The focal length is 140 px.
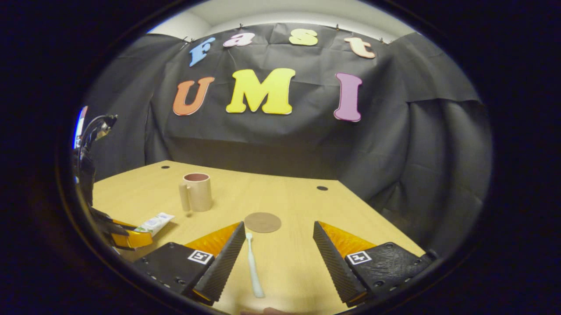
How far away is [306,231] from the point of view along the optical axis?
0.901ft

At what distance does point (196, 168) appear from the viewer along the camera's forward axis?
2.214ft

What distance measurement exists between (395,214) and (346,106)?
732 mm

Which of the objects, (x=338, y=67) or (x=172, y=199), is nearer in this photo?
(x=172, y=199)

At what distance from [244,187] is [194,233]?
0.300 m

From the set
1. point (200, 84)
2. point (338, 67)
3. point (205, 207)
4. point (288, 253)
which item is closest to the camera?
point (288, 253)

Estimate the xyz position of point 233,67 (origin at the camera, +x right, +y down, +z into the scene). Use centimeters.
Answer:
(-31.0, -67.0, 65.2)

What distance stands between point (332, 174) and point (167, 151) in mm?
1112

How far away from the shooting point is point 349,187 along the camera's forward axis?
69.1 cm

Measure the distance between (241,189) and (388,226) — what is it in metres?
0.501

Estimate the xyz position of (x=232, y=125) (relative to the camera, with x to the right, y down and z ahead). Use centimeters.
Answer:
(-26.6, -21.8, 69.6)

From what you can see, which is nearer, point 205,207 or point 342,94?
point 205,207

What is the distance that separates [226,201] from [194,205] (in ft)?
0.353

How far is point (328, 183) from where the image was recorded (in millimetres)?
635

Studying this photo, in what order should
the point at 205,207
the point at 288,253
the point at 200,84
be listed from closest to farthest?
the point at 288,253 → the point at 205,207 → the point at 200,84

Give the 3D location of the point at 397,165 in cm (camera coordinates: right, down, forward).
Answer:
(63.2, 2.7, 58.7)

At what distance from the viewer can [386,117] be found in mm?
560

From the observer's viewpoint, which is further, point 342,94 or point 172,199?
point 342,94

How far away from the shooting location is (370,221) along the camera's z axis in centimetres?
30.3

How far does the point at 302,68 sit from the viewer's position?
0.611 metres

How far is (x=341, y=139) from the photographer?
0.645 meters

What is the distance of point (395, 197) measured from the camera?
586 mm

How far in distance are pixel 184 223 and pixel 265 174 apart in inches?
21.27
